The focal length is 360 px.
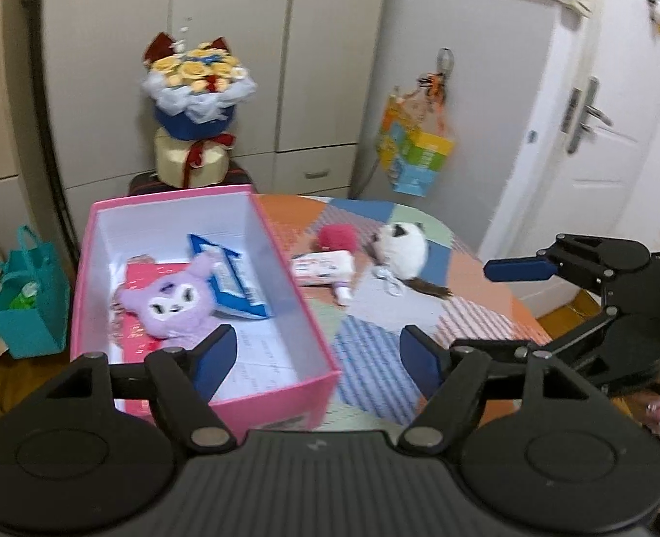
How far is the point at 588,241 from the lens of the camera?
0.220 metres

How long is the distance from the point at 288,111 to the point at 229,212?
2.591 feet

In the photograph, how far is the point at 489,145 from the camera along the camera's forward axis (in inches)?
33.31

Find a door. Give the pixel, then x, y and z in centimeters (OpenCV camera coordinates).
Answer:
[601,116], at (71.8, -37.9, 68.8)

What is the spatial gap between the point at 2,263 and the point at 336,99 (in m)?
1.252

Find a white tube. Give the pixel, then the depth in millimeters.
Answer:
[321,268], 484 millimeters

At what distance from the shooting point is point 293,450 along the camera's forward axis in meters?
0.056

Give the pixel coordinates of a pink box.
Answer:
(271, 404)

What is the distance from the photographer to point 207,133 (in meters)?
0.782

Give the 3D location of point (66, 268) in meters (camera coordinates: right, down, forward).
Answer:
(-0.972, 0.015, 1.092)

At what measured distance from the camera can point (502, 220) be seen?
91.5 cm

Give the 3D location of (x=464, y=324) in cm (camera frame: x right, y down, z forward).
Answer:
(19.1, 8.1, 49.1)

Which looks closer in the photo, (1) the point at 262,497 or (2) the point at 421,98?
(1) the point at 262,497

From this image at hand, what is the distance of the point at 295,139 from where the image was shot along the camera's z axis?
47.43 inches

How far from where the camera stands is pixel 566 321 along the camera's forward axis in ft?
4.974

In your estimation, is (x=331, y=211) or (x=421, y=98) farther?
(x=421, y=98)

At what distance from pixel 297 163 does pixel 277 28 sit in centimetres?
49.9

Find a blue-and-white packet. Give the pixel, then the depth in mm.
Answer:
(231, 278), 422 mm

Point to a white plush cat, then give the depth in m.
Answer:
(400, 242), 0.513 m

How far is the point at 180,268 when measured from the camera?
376 millimetres

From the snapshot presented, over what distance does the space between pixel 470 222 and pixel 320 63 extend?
0.694 metres

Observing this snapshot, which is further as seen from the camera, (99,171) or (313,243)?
(99,171)

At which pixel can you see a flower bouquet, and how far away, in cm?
(197, 88), 66.9 cm
